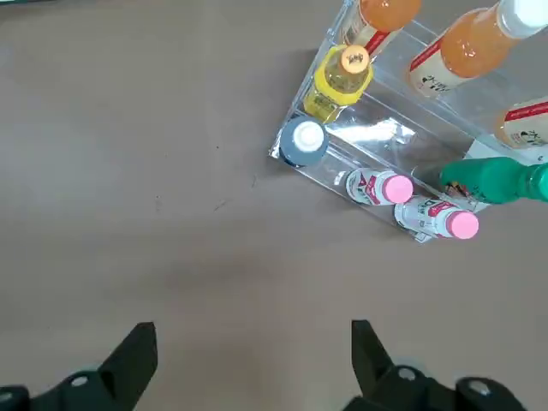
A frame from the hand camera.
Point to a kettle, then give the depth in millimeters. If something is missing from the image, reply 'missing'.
missing
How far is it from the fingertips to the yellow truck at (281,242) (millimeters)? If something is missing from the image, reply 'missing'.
missing
